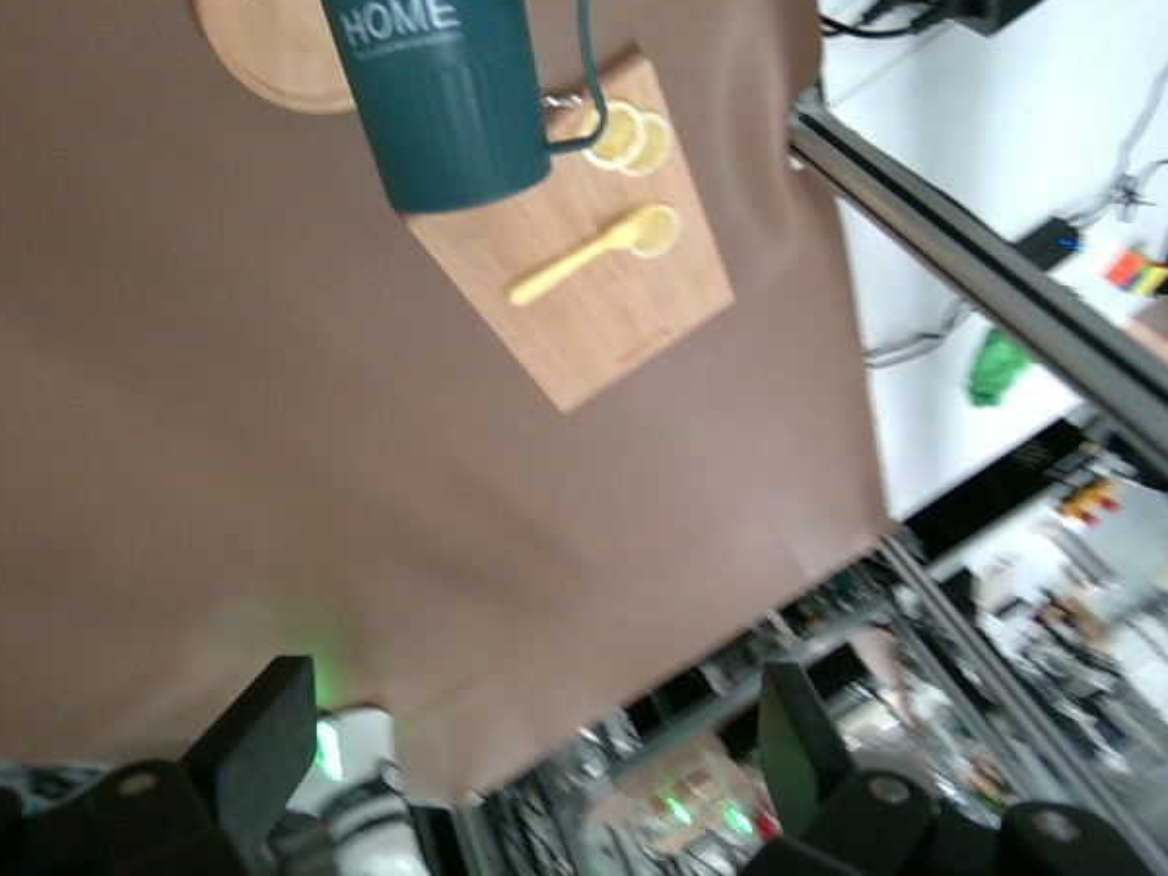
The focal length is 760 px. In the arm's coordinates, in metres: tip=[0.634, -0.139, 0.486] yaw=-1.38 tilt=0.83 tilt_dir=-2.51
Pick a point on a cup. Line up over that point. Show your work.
Cup: pixel (432, 32)
Where the gripper would land: (232, 7)
Gap right in the image ~ 0.057 m
Gap up in the image ~ 0.057 m, after correcting for the viewing angle (in raw pixels, the point is below the landing spot)
Image right, in the arm's axes = (cos(yaw), sin(yaw)) = (cos(-1.38), sin(-1.38)) = (0.190, -0.982)
Image up, in the arm's axes = (-sin(yaw), cos(yaw)) = (0.982, 0.190)
Move = gap right * image right + gap up * image up = 0.057 * (0.190, -0.982) + 0.057 * (0.982, 0.190) = (0.067, -0.045) m
Target = tip + move = (0.634, -0.139) + (0.067, -0.045) = (0.701, -0.184) m
Length of the move = sqrt(0.067**2 + (-0.045)**2) = 0.081 m
Lined up before moving (within 0.02 m)? 0.081 >= 0.02, so no
